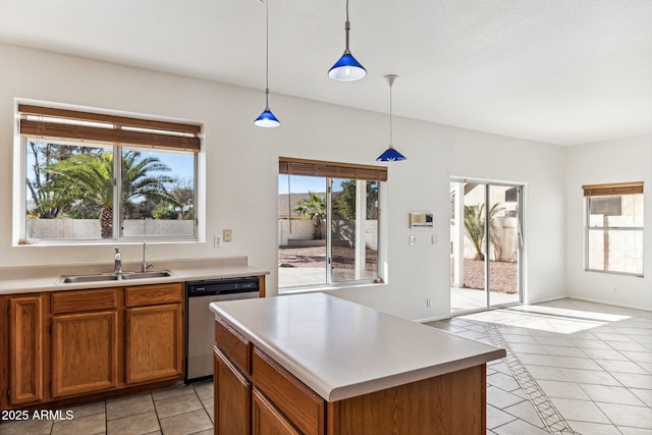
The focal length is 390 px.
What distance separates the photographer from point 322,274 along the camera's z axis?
4.55m

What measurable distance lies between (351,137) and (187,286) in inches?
100.0

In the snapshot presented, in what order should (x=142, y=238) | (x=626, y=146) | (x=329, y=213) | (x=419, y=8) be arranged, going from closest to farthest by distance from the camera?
1. (x=419, y=8)
2. (x=142, y=238)
3. (x=329, y=213)
4. (x=626, y=146)

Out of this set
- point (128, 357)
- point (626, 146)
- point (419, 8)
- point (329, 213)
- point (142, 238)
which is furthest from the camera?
point (626, 146)

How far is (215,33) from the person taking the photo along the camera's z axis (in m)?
2.80

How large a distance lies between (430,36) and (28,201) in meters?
3.45

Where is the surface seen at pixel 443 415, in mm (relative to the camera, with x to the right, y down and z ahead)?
(408, 685, 1351)

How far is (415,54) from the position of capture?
10.3ft

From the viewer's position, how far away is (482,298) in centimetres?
602

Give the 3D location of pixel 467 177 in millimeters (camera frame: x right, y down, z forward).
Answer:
(2052, -578, 5664)

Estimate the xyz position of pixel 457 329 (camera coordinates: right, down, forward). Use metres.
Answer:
(1.64, 1.40, 4.85)

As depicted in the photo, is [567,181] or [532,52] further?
[567,181]

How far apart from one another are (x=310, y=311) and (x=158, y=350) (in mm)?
1695

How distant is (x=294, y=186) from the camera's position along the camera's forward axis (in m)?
4.32

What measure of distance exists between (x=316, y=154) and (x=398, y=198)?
50.2 inches

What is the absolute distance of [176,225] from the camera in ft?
12.4

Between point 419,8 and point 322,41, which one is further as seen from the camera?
point 322,41

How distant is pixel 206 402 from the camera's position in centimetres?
290

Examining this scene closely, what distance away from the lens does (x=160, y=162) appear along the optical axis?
374cm

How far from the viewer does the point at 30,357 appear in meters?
2.63

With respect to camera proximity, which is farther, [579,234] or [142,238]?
[579,234]

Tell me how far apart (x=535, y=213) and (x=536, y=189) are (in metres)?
0.39

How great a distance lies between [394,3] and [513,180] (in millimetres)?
4641
